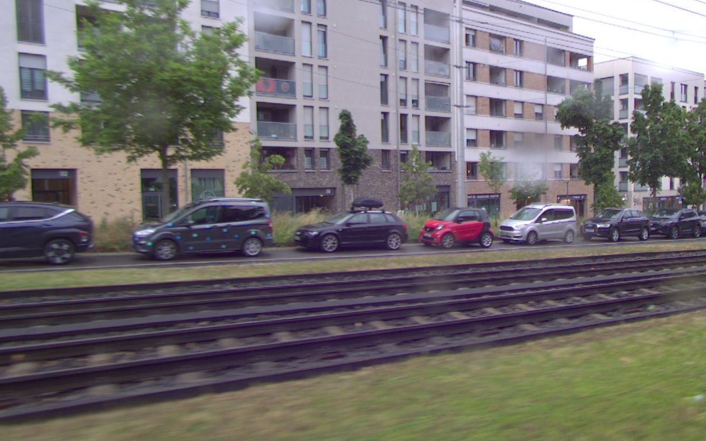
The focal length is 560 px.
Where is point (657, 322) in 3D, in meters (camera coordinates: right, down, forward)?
(3.58, 1.16, 6.18)

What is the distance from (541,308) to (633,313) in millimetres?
1136

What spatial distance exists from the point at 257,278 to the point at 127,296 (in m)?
2.28

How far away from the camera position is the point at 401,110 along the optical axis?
4529 centimetres

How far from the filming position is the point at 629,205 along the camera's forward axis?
212 ft

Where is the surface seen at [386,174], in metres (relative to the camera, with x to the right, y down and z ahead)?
(2.76, -3.58, 44.72)

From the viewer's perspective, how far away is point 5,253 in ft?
50.4

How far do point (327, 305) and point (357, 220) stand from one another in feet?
41.2

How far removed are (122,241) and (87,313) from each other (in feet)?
37.8

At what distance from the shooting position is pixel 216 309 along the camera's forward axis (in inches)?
336

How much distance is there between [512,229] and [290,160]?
839 inches

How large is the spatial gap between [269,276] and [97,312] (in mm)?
3851

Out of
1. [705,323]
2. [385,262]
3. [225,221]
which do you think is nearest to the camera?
[705,323]

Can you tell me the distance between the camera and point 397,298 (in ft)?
28.6

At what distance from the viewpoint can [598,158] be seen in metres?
29.3

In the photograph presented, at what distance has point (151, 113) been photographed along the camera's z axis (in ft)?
58.7

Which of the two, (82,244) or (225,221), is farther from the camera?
(225,221)

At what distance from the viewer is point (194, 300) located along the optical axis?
9884 mm

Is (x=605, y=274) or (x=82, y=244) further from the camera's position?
(x=82, y=244)

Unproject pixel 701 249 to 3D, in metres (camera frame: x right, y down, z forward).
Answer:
(11.54, 0.94, 17.19)

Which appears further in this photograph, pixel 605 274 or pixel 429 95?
pixel 429 95

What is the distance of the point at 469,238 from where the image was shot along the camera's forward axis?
21.9 meters

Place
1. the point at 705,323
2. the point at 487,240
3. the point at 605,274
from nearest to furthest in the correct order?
the point at 705,323 < the point at 605,274 < the point at 487,240
